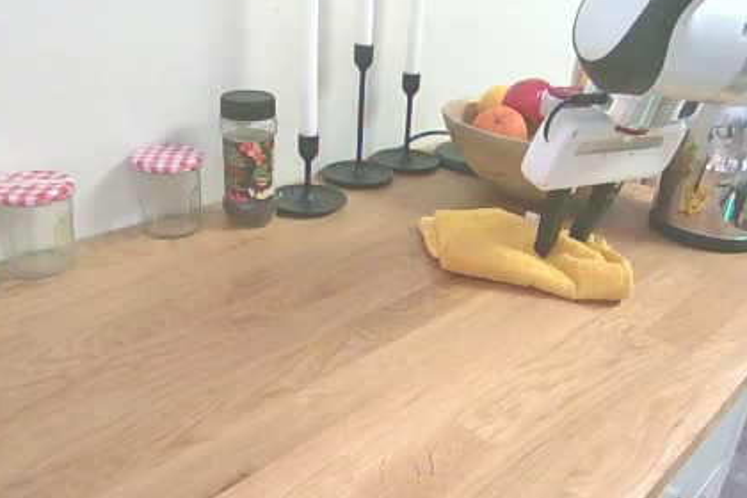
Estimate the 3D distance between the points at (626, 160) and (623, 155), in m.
0.01
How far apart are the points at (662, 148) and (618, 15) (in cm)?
27.7
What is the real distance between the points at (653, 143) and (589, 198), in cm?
8.7
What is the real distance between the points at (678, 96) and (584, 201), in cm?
22.6
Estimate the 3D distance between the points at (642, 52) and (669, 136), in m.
0.26
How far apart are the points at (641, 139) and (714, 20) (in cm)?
21.5
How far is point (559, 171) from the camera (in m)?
0.67
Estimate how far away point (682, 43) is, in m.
0.51
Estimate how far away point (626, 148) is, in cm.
71.2
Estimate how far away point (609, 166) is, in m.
0.71
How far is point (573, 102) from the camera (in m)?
0.64
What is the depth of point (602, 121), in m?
0.66
